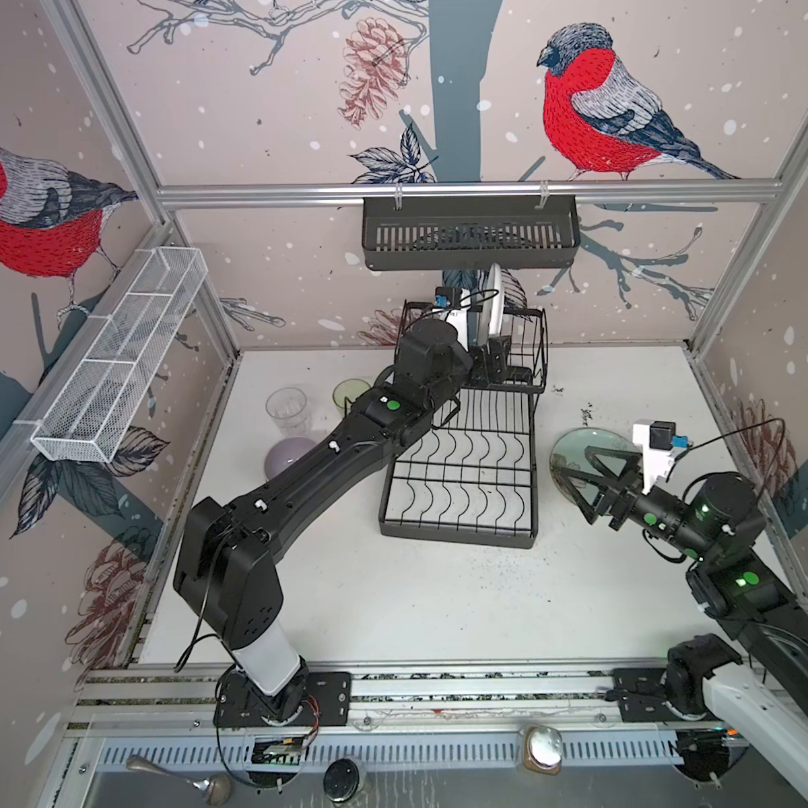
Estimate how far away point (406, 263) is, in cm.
93.2
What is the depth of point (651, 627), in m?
0.825
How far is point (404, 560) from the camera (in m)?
0.892
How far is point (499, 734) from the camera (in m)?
0.722
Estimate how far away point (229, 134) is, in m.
0.901
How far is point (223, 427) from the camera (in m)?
1.098
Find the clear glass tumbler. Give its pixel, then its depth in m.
(287, 407), 1.081 m
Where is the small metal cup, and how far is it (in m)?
(544, 755), 0.613 m
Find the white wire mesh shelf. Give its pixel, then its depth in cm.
(97, 402), 73.0 cm
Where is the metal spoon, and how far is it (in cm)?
(215, 788), 66.9 cm
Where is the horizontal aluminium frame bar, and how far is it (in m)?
(374, 190), 0.939 m
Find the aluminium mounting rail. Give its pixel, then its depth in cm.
(386, 696), 76.3 cm
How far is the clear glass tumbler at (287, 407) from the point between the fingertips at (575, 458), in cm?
65.4
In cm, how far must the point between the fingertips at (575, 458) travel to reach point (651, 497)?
11.4
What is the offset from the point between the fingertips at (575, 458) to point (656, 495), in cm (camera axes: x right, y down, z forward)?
8.4, 3.7, -7.3
